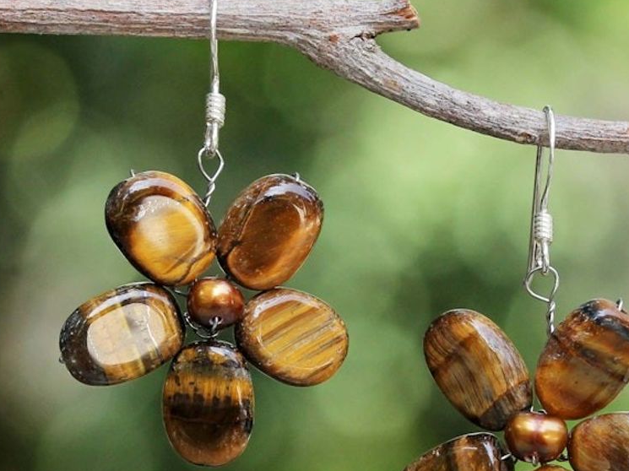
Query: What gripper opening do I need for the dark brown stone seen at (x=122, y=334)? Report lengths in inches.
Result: 0.4 in
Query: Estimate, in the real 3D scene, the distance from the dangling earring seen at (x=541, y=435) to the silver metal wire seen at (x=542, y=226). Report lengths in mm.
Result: 24 mm
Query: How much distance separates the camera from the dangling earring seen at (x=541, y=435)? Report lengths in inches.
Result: 7.5 in
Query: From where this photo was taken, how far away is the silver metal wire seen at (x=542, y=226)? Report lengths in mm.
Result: 197 mm
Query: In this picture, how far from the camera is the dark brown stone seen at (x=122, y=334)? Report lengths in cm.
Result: 18.5 cm
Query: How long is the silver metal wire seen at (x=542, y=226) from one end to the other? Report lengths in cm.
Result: 2.5 cm
